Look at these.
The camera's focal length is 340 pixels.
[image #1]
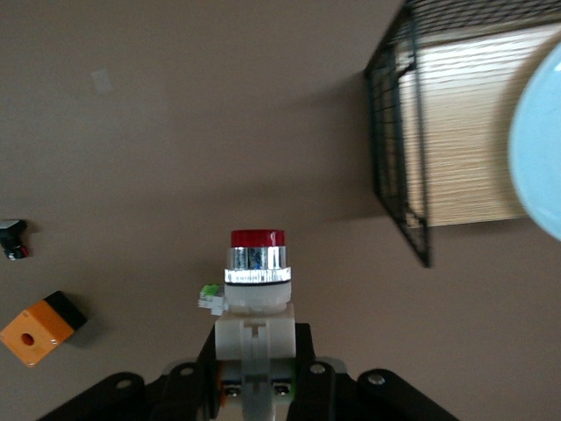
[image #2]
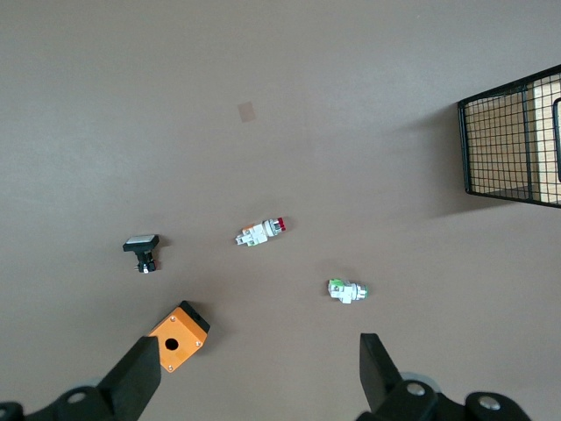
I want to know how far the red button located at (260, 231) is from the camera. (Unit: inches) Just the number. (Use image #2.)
21.8

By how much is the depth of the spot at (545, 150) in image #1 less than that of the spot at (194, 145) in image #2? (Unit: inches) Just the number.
12.1

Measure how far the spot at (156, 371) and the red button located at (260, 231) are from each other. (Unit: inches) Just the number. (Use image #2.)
16.1

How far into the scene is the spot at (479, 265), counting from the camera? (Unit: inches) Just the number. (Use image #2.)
23.6

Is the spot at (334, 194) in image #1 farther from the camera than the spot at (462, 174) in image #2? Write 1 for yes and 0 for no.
0

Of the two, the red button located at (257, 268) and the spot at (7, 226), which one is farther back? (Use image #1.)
spot at (7, 226)

